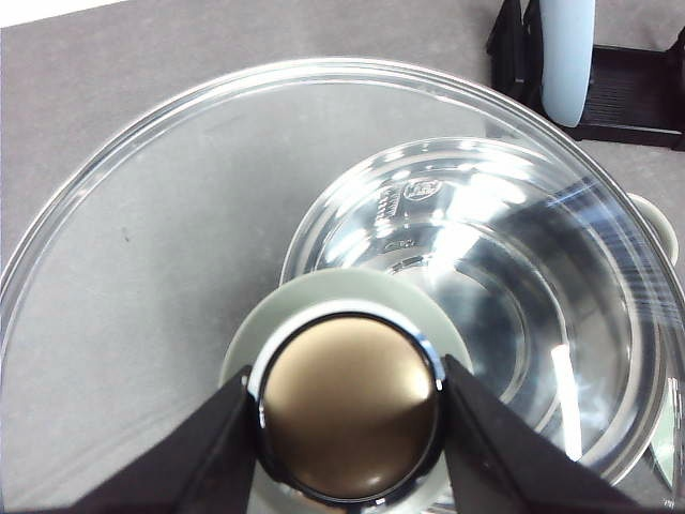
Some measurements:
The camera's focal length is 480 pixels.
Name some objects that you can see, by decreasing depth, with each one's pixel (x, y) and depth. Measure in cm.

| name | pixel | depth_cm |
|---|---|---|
| light blue object | [567, 26] | 36.2 |
| white cup | [663, 227] | 33.7 |

